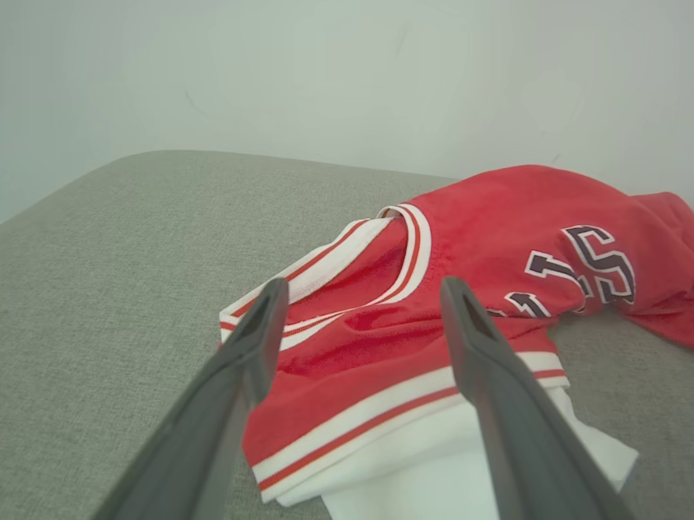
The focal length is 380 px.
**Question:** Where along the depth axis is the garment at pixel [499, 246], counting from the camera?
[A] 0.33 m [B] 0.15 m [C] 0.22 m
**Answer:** [C] 0.22 m

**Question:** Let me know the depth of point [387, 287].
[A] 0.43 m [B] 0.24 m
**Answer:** [B] 0.24 m

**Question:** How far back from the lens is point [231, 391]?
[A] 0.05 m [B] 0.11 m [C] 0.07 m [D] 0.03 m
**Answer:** [C] 0.07 m

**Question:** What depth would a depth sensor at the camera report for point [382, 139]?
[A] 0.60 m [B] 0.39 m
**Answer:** [A] 0.60 m

